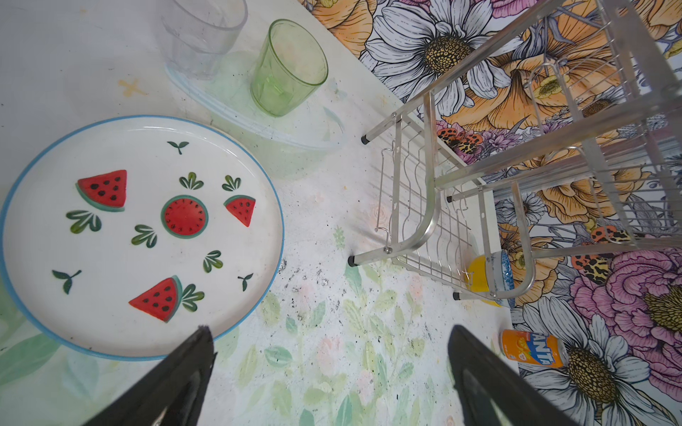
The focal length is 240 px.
Along the camera's axes (x right, y up, z backward), how many mm is the green tumbler from the gripper's fingertips in x, in y, and in z? Make each value positive if it lies on that axis's positive side of the fingertips.
-51, 186, -195
